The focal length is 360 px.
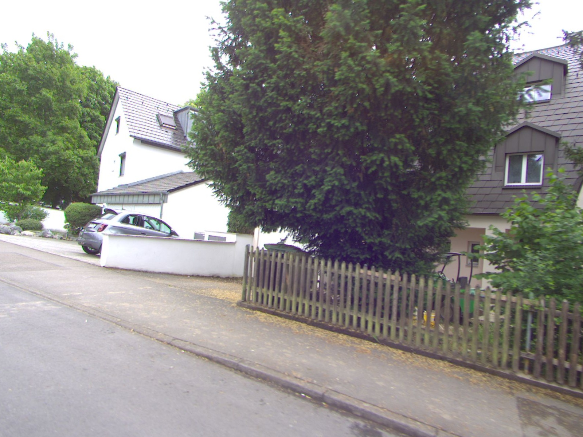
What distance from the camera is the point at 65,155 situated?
88.2ft

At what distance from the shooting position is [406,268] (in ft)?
22.2

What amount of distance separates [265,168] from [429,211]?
2747 millimetres

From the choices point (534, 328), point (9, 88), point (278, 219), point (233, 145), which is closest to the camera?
point (534, 328)

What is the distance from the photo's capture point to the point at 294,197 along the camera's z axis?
19.0ft

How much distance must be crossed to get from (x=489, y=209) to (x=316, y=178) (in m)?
9.09

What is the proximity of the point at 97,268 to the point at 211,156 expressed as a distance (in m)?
4.40

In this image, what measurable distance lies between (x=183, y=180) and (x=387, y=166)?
14365 mm

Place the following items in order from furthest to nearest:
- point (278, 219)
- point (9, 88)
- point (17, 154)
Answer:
1. point (17, 154)
2. point (9, 88)
3. point (278, 219)

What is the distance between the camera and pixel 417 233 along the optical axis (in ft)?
19.0

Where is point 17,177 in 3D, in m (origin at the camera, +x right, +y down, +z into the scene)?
(-16.14, -2.33, 21.96)

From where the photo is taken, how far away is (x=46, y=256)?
9.32 m

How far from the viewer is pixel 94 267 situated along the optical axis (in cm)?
872

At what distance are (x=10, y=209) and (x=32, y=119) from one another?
8.43m

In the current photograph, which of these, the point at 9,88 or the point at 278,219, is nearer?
the point at 278,219

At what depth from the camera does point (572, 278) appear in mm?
4602

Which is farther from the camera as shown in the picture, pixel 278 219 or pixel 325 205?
pixel 278 219

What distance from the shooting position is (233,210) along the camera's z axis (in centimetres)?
710

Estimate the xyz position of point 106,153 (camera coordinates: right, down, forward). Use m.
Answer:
(-12.40, -4.21, 24.79)

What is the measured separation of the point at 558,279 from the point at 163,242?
8.93m

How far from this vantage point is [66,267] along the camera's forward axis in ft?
27.2

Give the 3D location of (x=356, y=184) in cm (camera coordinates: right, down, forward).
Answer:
(105, -52, 572)

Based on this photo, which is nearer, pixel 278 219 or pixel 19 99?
pixel 278 219
